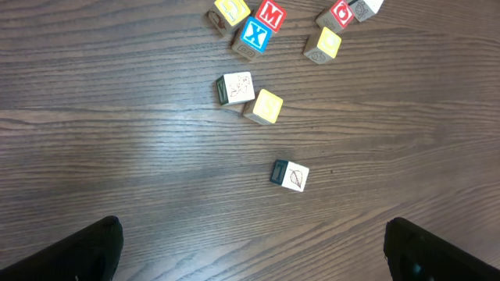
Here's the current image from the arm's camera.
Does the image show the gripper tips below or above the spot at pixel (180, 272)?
above

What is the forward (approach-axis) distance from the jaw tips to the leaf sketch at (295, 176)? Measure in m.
about 0.176 m

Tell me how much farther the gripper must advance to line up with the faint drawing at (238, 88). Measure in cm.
about 19.4 cm

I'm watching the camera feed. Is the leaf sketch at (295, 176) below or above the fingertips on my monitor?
above

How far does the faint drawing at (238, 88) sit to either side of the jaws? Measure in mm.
left: 12 mm

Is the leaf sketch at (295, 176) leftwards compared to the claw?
no

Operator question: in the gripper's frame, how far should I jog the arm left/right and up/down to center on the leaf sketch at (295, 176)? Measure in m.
right: 0.052 m / down: 0.094 m

